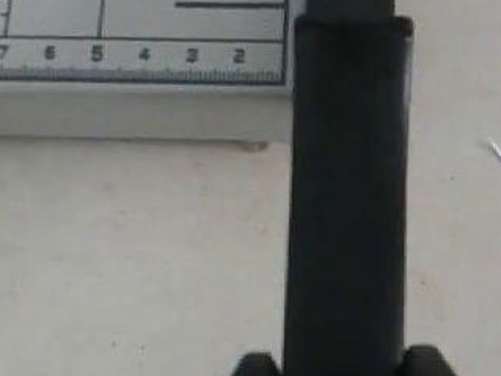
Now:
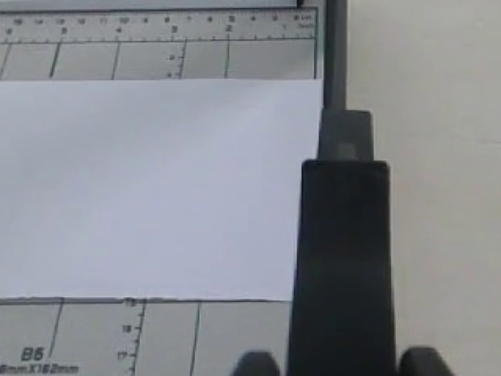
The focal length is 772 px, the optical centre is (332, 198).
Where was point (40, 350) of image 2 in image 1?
out of view
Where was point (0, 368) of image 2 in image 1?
out of view
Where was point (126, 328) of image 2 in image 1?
out of view
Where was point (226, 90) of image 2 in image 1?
out of view
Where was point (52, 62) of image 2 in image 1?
out of view
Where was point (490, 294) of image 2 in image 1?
out of view
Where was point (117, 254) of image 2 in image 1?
out of view
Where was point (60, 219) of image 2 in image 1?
out of view
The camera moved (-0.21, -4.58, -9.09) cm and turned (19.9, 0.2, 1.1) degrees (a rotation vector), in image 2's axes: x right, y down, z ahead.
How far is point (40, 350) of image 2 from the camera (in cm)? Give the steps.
Same point in image 1: out of view, so can't triangulate
Estimated depth ≈ 27.4 cm
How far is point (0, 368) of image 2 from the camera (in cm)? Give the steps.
Same point in image 1: out of view, so can't triangulate
Estimated depth ≈ 27.1 cm
